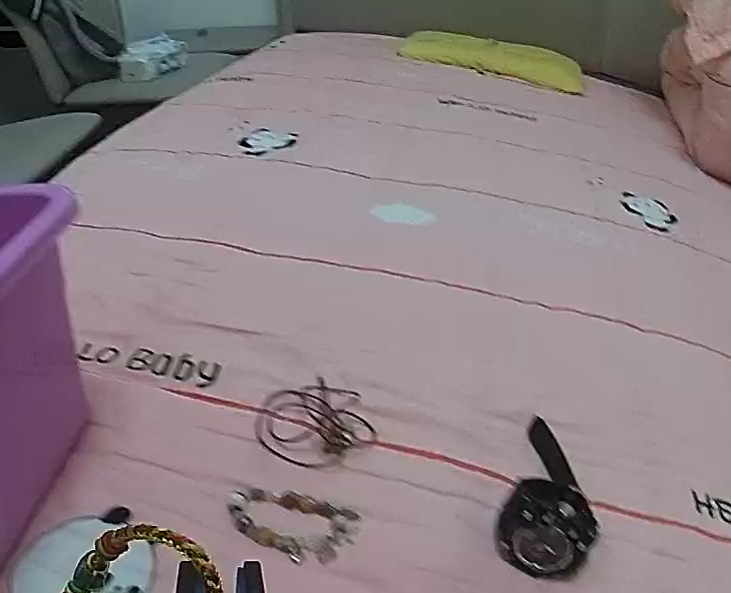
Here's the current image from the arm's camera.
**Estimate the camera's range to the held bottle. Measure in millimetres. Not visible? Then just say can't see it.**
can't see it

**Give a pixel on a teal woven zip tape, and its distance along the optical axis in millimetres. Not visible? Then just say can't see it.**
can't see it

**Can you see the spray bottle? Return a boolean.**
False

